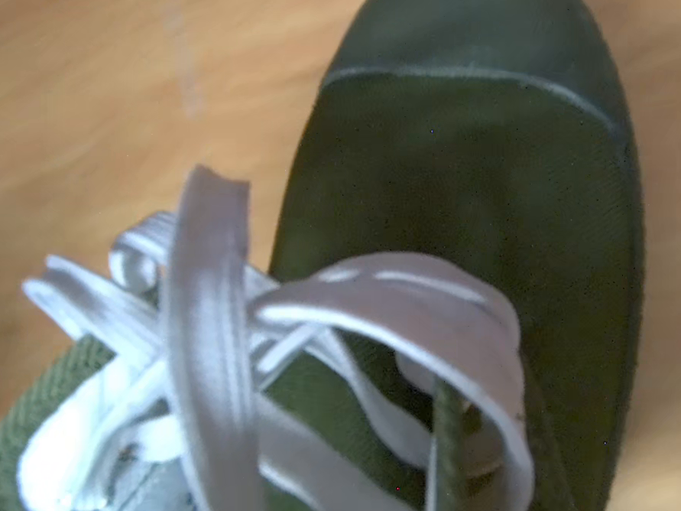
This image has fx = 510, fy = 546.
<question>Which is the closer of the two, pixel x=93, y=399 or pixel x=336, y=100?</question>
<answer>It looks like pixel x=93, y=399 is nearer.</answer>
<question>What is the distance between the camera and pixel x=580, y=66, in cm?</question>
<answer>About 13.5 cm.</answer>
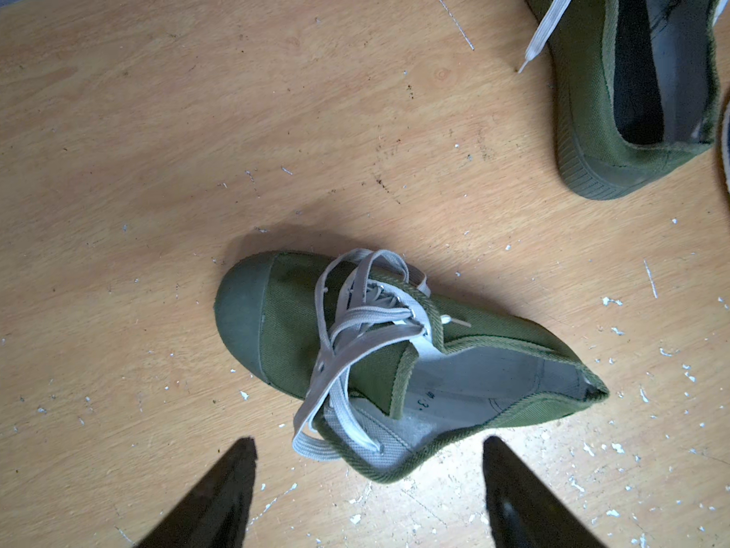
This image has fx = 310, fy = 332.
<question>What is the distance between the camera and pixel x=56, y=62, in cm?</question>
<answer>About 24.7 cm.</answer>
